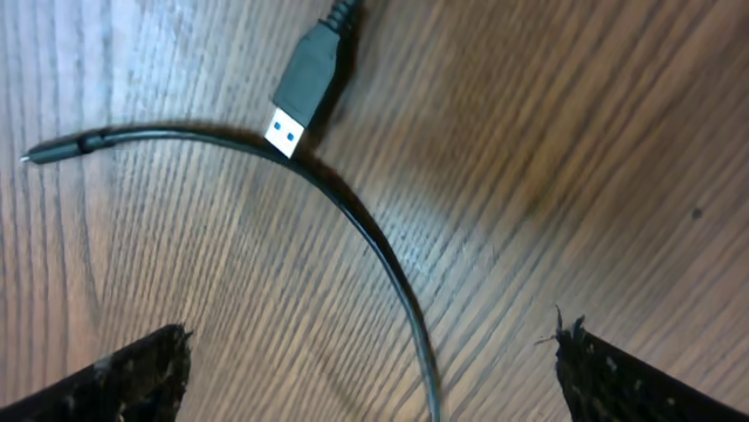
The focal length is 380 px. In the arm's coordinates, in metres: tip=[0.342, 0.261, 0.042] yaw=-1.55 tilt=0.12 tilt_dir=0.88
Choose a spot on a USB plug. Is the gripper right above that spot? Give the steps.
USB plug: at (302, 87)
Where the gripper would land: (385, 254)
Offset right in the image ≈ -0.027 m
Offset up in the image ≈ 0.059 m
Image right, in the arm's axes = (cos(yaw), sin(yaw)) = (cos(-1.55), sin(-1.55)) = (0.021, -1.000)
Image up, in the arm's axes = (-sin(yaw), cos(yaw)) = (1.000, 0.021)
Move = offset right * image right + offset up * image up = -0.027 * (0.021, -1.000) + 0.059 * (1.000, 0.021) = (0.058, 0.028) m
Goal = tip + move = (0.342, 0.261) + (0.058, 0.028) = (0.400, 0.289) m
Length of the move = sqrt(0.058^2 + 0.028^2) = 0.064 m
Lined up (within 0.02 m)? 0.064 >= 0.02, so no
